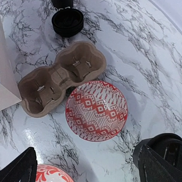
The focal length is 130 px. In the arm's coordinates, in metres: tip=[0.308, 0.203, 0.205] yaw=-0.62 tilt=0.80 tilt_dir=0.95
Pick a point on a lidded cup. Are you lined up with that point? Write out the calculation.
Lidded cup: pixel (163, 150)
Going straight down, the gripper lands at: (87, 142)
Error right in the image: about 0.110 m
Error up in the image: about -0.018 m
Image right, in the arm's axes = (cos(yaw), sin(yaw)) = (cos(-0.62), sin(-0.62)) = (0.814, -0.581)
Image up, in the arm's axes = (-sin(yaw), cos(yaw)) = (0.581, 0.814)
Move = error right * image right + error up * image up = 0.110 * (0.814, -0.581) + (-0.018) * (0.581, 0.814) = (0.079, -0.079) m
New position = tip + move = (0.308, 0.203) + (0.079, -0.079) = (0.387, 0.124) m
Length of the move = sqrt(0.079^2 + (-0.079)^2) = 0.112 m
Lined up (within 0.02 m)? 0.112 >= 0.02, so no
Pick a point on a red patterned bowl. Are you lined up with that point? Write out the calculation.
Red patterned bowl: pixel (95, 110)
Going straight down, the gripper lands at: (87, 142)
Error right in the image: about 0.018 m
Error up in the image: about 0.067 m
Image right, in the arm's axes = (cos(yaw), sin(yaw)) = (cos(-0.62), sin(-0.62)) = (0.814, -0.581)
Image up, in the arm's axes = (-sin(yaw), cos(yaw)) = (0.581, 0.814)
Move = error right * image right + error up * image up = 0.018 * (0.814, -0.581) + 0.067 * (0.581, 0.814) = (0.054, 0.044) m
New position = tip + move = (0.308, 0.203) + (0.054, 0.044) = (0.362, 0.247) m
Length of the move = sqrt(0.054^2 + 0.044^2) = 0.070 m
Lined up (within 0.02 m)? 0.070 >= 0.02, so no
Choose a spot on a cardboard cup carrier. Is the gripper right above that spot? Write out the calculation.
Cardboard cup carrier: pixel (62, 77)
Going straight down, the gripper lands at: (87, 142)
Error right in the image: about -0.052 m
Error up in the image: about 0.137 m
Image right, in the arm's axes = (cos(yaw), sin(yaw)) = (cos(-0.62), sin(-0.62)) = (0.814, -0.581)
Image up, in the arm's axes = (-sin(yaw), cos(yaw)) = (0.581, 0.814)
Move = error right * image right + error up * image up = -0.052 * (0.814, -0.581) + 0.137 * (0.581, 0.814) = (0.037, 0.142) m
New position = tip + move = (0.308, 0.203) + (0.037, 0.142) = (0.345, 0.345) m
Length of the move = sqrt(0.037^2 + 0.142^2) = 0.147 m
Lined up (within 0.02 m)? 0.147 >= 0.02, so no
